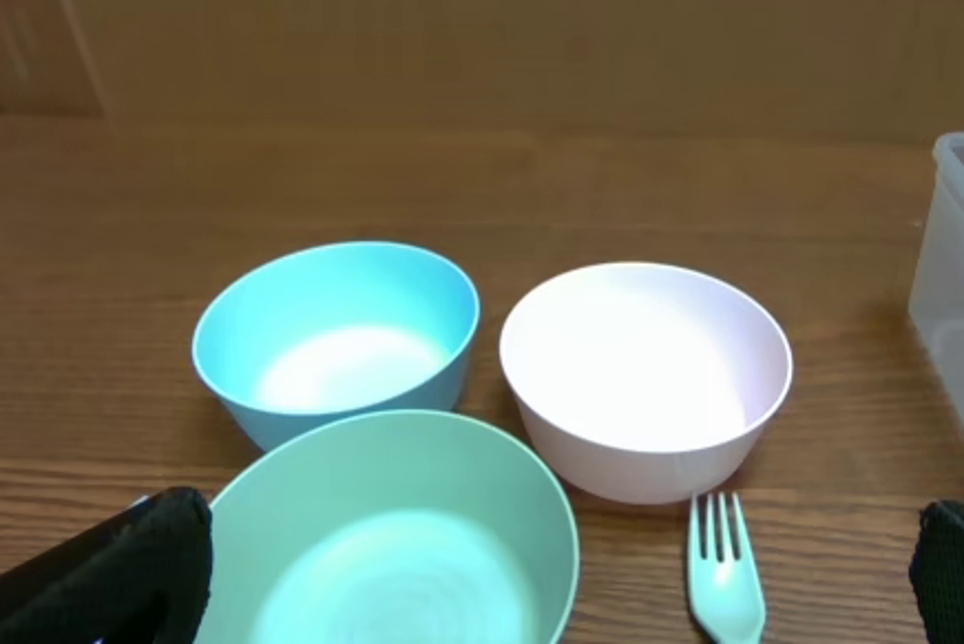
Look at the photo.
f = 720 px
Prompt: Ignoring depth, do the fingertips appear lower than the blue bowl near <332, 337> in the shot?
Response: Yes.

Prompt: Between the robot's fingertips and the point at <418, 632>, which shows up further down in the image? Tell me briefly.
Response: The point at <418, 632> is further down in the image.

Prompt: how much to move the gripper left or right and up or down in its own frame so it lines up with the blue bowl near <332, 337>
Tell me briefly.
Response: Move 0.118 m to the left and 0.116 m down.

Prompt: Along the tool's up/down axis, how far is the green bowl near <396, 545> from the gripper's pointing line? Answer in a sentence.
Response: The up/down offset of the green bowl near <396, 545> from the tool axis, in the gripper's own frame, is 0.134 m down.

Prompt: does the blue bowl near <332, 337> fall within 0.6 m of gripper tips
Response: Yes.

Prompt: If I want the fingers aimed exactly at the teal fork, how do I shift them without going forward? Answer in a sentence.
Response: For a straight-on approach to the teal fork, shift the end effector 0.055 m to the right and 0.134 m down.

